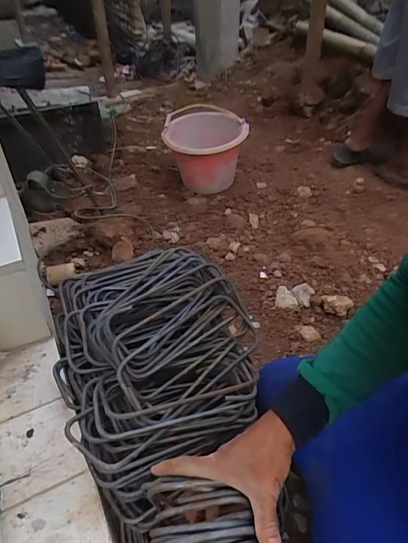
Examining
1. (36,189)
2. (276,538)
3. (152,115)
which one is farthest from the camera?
(152,115)

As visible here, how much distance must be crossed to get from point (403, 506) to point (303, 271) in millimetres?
637

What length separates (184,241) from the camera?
113.2 centimetres

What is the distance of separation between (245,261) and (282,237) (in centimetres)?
14.0

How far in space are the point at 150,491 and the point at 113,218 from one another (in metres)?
0.811

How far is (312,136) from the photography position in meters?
1.478

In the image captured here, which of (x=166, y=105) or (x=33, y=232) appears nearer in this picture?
(x=33, y=232)

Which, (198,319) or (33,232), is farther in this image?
(33,232)

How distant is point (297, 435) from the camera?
0.430 meters

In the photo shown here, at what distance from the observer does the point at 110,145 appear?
62.84 inches

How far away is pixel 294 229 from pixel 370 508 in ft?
2.612

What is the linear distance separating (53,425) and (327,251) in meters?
0.792

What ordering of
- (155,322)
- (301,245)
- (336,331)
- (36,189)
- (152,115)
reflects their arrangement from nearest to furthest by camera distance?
(155,322), (336,331), (301,245), (36,189), (152,115)

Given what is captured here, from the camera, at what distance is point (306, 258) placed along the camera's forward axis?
1041 mm

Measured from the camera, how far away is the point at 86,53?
2467 millimetres

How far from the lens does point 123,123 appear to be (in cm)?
161.9

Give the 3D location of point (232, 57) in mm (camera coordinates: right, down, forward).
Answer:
(138, -1036, 1827)

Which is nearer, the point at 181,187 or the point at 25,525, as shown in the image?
the point at 25,525

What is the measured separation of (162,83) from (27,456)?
1.925m

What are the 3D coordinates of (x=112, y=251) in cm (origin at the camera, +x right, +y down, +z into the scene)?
(-26.3, -5.6, 108.0)

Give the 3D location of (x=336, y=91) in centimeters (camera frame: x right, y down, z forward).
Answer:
(55.3, -75.5, 158.0)

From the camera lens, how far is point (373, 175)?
4.249ft

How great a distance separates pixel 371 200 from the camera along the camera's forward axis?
1204 millimetres
